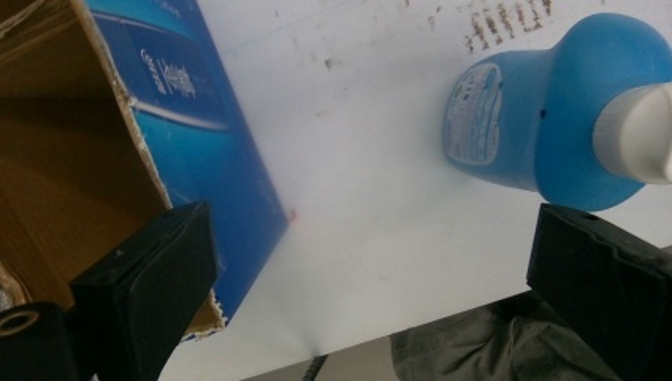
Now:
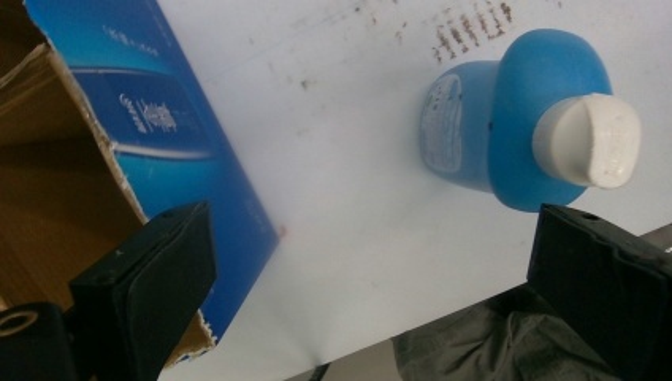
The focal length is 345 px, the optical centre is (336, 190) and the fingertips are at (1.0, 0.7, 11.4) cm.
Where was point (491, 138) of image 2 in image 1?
[542, 127]
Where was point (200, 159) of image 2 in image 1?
[216, 130]
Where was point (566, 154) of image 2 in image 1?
[638, 147]
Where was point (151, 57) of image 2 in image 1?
[173, 17]
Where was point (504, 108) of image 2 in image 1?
[561, 95]
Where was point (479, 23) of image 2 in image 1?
[516, 13]
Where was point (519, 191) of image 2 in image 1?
[568, 186]
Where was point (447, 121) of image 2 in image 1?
[481, 111]
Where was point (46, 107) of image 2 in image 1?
[60, 56]
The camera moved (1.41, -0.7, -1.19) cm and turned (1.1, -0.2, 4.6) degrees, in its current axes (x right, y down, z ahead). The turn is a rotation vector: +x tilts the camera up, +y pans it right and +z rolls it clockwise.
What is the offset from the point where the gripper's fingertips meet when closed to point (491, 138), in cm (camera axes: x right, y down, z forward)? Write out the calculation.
Match in image 1: (542, 127)
Lens distortion: small
Corrected for the turn = (542, 127) rotated by (-1.1, 0.2, -4.6) degrees = (537, 117)
Parallax in x = 537 - 491 = 46 px
Pixels from centre = 537 - 336 = 201 px
Depth = (focal length * move right - pixels from centre * move ahead) / parallax = (345 * 1.41 - 201 * (-1.19)) / 46 = (486.45 - (-239.19)) / 46 = 725.64 / 46 = 15.8 cm
Right of the camera = (x - centre x) * depth / focal length = (491 - 336) * 15.8 / 345 = 7.1 cm
Down from the camera = (y - centre y) * depth / focal length = (138 - 190) * 15.8 / 345 = -2.4 cm
Offset = (right, down, depth) - fingertips = (7.1, -2.4, 15.8) - (1.0, 0.7, 11.4) = (6.1, -3.1, 4.4) cm
Would closing now pinch that exact spot? no
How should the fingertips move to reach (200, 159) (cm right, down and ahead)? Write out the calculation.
Match in image 1: (216, 130)
Lens distortion: small
Corrected for the turn = (216, 130) rotated by (-1.1, 0.2, -4.6) degrees = (214, 147)
Parallax in x = 214 - 200 = 14 px
Pixels from centre = 214 - 336 = -122 px
Depth = (focal length * move right - pixels from centre * move ahead) / parallax = (345 * 1.41 - (-122) * (-1.19)) / 14 = (486.45 - 145.18) / 14 = 341.27 / 14 = 24.4 cm
Right of the camera = (x - centre x) * depth / focal length = (200 - 336) * 24.4 / 345 = -9.6 cm
Down from the camera = (y - centre y) * depth / focal length = (159 - 190) * 24.4 / 345 = -2.2 cm
Offset = (right, down, depth) - fingertips = (-9.6, -2.2, 24.4) - (1.0, 0.7, 11.4) = (-10.6, -2.9, 13.0) cm
Would closing now pinch that exact spot? no
